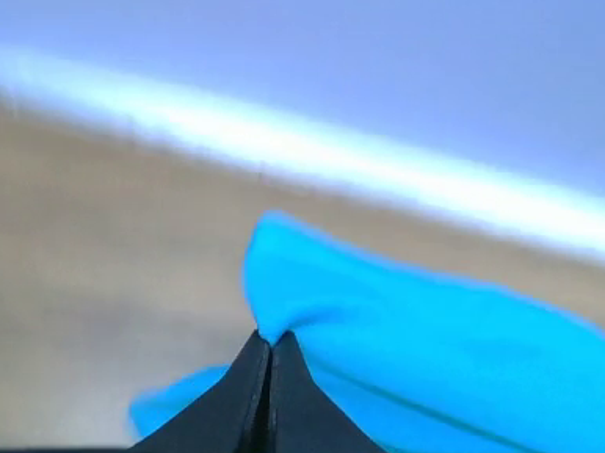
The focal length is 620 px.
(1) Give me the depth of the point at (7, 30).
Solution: 476 mm
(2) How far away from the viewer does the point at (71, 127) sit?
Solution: 491 mm
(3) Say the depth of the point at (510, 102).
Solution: 407 mm
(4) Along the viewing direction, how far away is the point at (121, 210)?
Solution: 470 mm
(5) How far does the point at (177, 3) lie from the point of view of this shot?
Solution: 397 mm
